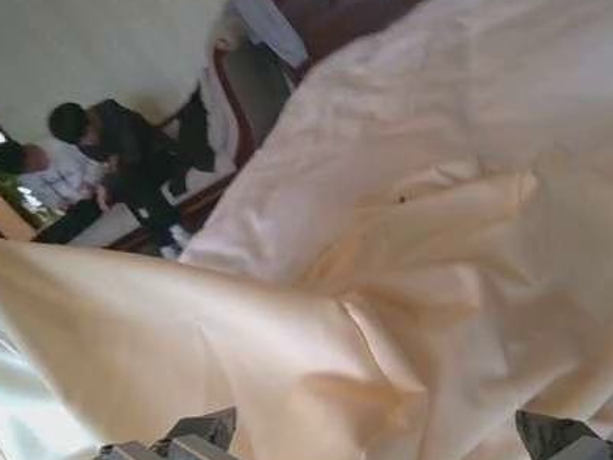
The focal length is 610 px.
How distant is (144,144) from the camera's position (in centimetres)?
348.5

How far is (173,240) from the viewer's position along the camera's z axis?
3462 mm

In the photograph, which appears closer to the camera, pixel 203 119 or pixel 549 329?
pixel 549 329

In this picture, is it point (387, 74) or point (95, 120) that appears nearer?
point (387, 74)

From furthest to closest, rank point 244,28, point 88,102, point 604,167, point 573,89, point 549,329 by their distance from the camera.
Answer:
1. point 88,102
2. point 244,28
3. point 573,89
4. point 604,167
5. point 549,329

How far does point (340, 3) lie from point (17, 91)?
2.42 metres

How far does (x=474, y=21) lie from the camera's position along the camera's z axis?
113.0 cm

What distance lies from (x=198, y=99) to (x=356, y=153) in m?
2.82

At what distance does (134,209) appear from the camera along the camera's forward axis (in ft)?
11.33

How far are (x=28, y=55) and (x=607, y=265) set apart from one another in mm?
4393

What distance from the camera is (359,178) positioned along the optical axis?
0.73m

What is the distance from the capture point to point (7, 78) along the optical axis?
13.903ft

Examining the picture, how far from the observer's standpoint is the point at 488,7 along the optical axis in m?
1.16

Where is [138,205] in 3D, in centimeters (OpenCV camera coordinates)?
(-91.1, -12.9, 342.7)

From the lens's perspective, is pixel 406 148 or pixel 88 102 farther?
pixel 88 102

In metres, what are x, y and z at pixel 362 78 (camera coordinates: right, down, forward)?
(0.121, -0.315, 1.304)

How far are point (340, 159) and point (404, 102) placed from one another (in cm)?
15.7

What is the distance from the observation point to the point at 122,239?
11.899 ft

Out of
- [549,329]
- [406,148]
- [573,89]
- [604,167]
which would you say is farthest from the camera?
[406,148]

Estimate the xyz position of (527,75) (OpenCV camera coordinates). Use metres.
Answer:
(0.252, -0.175, 0.693)

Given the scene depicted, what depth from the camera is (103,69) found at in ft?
13.28

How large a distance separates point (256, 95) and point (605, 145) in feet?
9.67

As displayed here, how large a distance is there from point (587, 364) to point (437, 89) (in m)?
0.63
